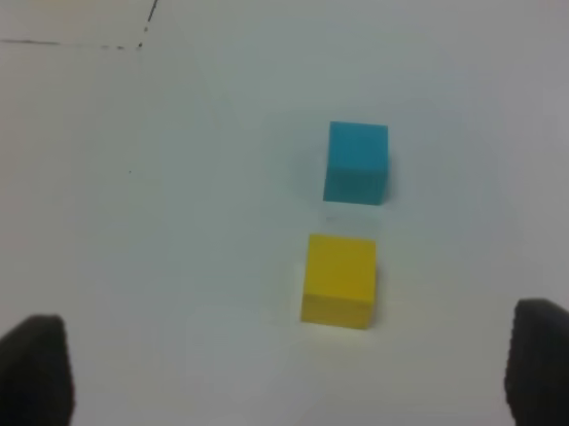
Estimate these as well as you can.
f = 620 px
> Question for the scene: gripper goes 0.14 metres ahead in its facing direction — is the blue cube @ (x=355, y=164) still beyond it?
yes
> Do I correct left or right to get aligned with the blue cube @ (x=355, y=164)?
Right, as far as I can tell.
